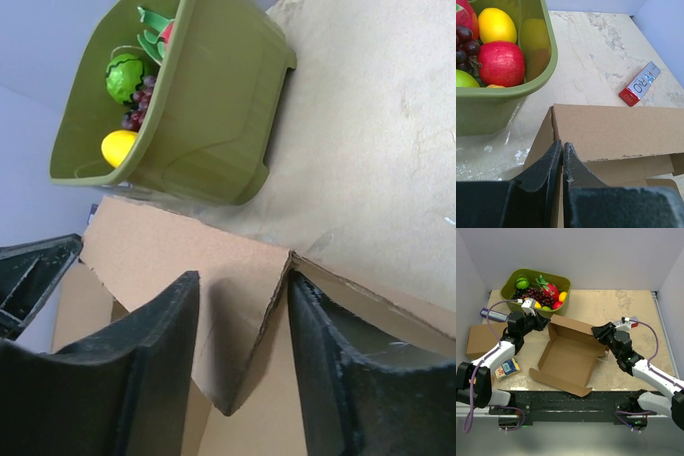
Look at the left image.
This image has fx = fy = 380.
| end effector to the box at pixel (171, 247) axial | 41 millimeters |
| the box at pixel (171, 247) left/right from fingers | 38 millimeters to the left |
